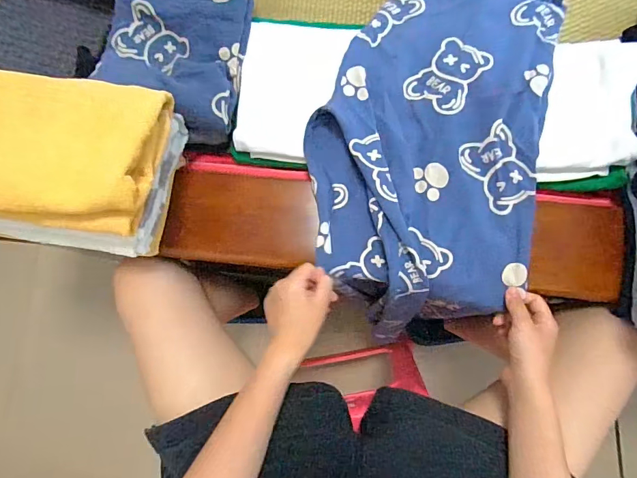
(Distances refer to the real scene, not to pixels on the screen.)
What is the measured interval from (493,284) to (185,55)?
0.501m

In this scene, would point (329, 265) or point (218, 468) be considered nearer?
point (218, 468)

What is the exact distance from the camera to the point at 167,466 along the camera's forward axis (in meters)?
0.443

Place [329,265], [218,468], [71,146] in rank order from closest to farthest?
[218,468]
[71,146]
[329,265]

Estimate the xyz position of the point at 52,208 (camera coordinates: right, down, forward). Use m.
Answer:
(-0.261, -0.030, 0.404)

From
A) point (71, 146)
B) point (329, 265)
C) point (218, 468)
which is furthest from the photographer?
point (329, 265)

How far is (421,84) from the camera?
0.530m

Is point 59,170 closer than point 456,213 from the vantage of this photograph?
Yes

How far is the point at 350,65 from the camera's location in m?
0.536

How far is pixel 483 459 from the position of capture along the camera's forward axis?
17.35 inches

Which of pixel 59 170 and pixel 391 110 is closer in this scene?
pixel 59 170

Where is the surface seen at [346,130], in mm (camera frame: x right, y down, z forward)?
(35, -135, 512)

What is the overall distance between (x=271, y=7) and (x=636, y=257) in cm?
60.1

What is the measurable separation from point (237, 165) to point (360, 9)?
30.7cm

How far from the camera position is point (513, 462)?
417 millimetres

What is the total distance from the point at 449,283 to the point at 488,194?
121 millimetres

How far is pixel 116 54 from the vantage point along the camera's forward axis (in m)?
0.542

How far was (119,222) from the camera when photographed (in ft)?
1.374

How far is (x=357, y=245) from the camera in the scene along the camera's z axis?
20.32 inches

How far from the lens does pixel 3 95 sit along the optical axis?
0.446m

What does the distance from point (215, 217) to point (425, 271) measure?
0.282 meters

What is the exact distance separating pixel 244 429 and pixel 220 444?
1.03 inches

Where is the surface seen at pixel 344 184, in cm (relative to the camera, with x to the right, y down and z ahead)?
(3.3, -7.0, 52.5)
